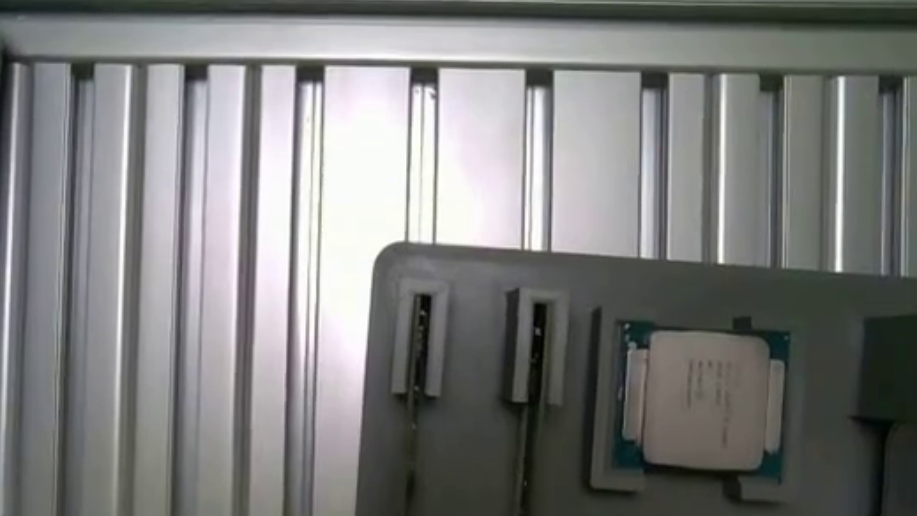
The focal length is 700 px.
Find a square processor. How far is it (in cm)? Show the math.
Position in the image: (700, 393)
Opposite edges: (618, 393), (782, 404)
Apparent size = √((782 − 618)² + (404 − 393)²) = 164 px
True size ≈ 5.1 cm
Depth = focal length × true size / apparent size = 700 × 5.1 / 164 = 21.8 cm
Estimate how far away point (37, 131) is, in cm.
24.3
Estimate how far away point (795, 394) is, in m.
0.216
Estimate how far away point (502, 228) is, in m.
0.238
